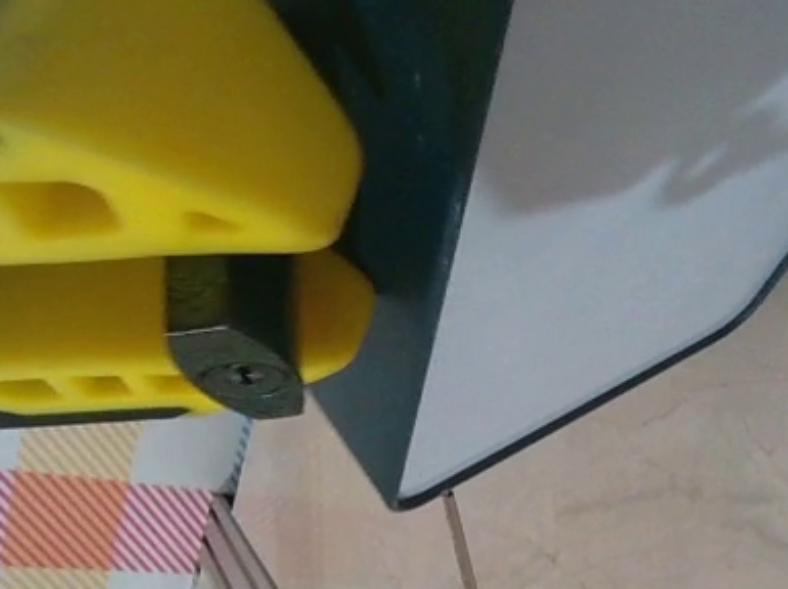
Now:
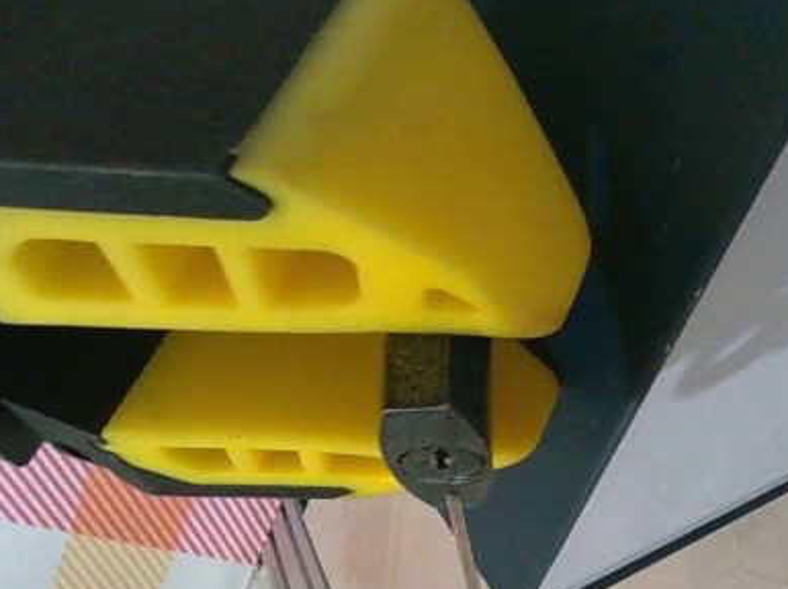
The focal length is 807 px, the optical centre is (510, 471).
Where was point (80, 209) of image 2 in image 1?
out of view
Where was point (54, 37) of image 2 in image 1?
out of view
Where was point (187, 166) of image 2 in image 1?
moved
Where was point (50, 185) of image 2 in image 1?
out of view
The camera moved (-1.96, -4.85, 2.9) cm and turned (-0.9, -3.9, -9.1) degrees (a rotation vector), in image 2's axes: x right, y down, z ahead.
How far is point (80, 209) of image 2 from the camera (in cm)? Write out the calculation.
Same point in image 1: out of view, so can't triangulate
Depth ≈ 6.8 cm
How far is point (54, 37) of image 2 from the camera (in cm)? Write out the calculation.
Same point in image 1: out of view, so can't triangulate
Depth ≈ 7.0 cm
